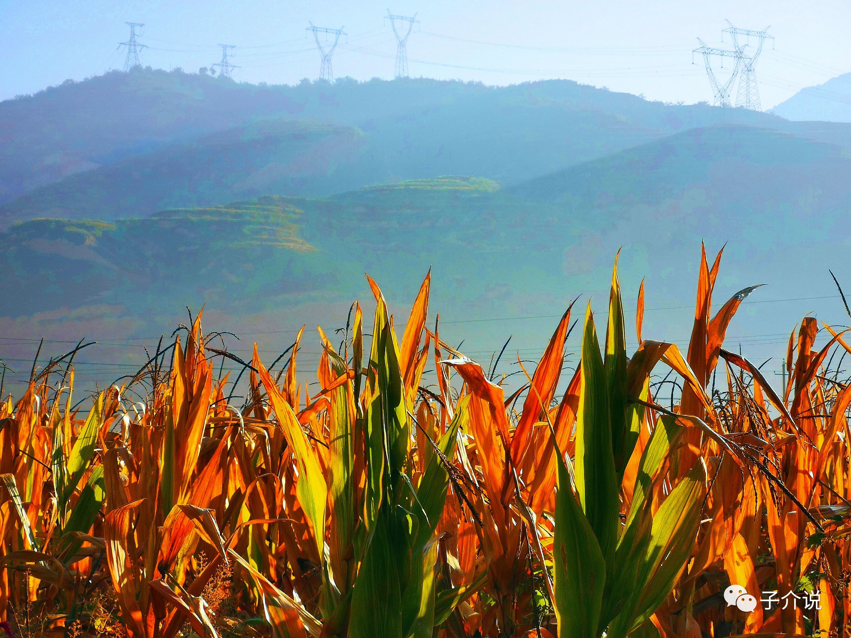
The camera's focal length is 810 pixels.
Operator: Quick one: depth of the green corn leaf at (596, 447)? Reply in plain English.
Robot: About 1.42 m.
